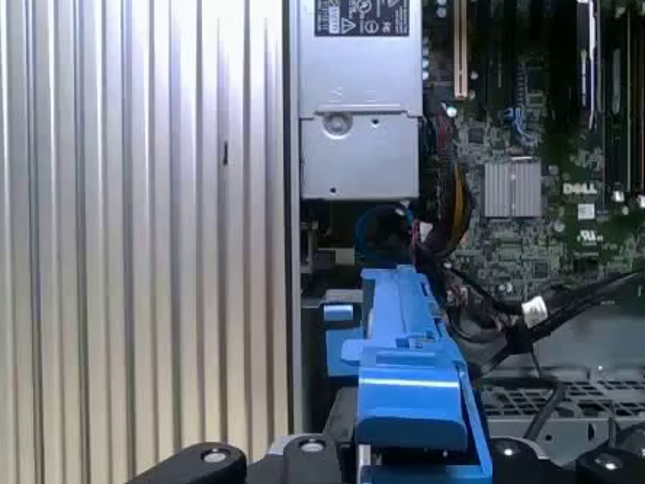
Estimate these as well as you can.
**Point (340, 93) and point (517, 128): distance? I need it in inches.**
7.7 inches

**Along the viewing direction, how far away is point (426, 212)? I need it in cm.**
42.2 centimetres

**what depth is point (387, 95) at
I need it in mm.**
301 millimetres

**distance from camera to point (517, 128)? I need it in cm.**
43.5 centimetres

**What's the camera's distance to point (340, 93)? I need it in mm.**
302 millimetres

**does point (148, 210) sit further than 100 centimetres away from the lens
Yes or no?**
no

